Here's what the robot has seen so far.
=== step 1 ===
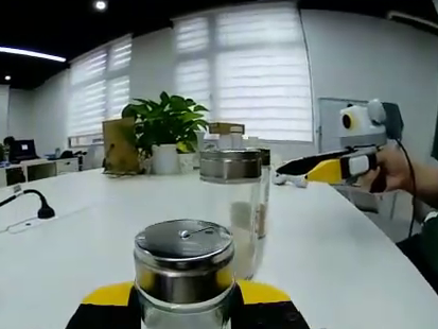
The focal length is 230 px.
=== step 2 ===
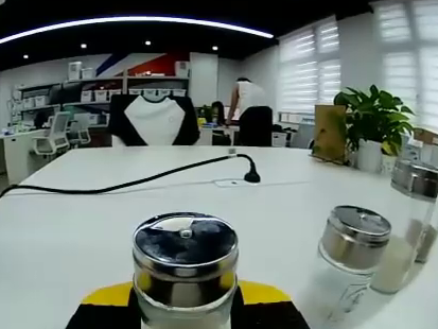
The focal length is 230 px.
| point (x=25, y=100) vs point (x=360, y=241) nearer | point (x=360, y=241) |
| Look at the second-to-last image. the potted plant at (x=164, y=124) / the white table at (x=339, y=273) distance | 2.6 ft |
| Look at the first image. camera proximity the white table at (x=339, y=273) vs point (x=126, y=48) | the white table at (x=339, y=273) |
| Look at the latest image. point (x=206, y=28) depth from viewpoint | 13.5 ft |
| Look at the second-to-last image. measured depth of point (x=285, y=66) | 7.3 ft |
